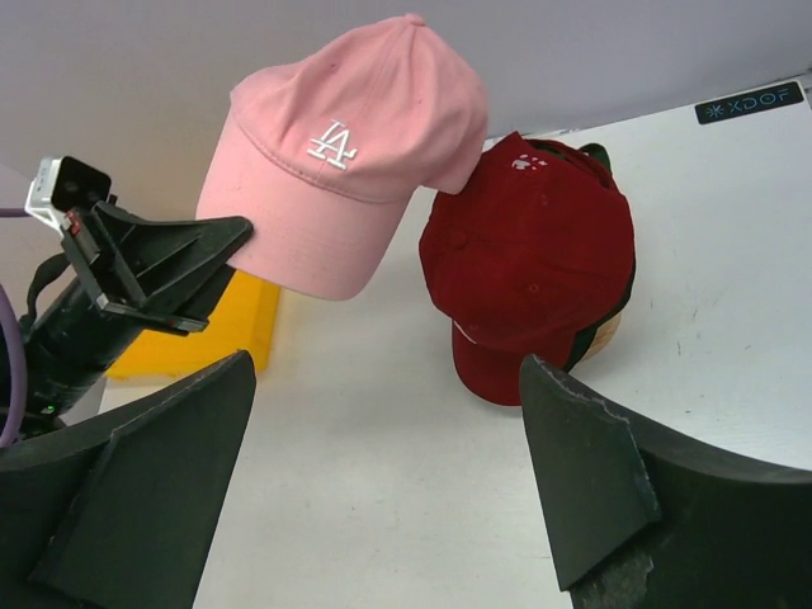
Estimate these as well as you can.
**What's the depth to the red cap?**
Judging by eye, the red cap is 15 inches from the camera.

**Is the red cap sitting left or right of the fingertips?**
In the photo, the red cap is found to the right of the gripper.

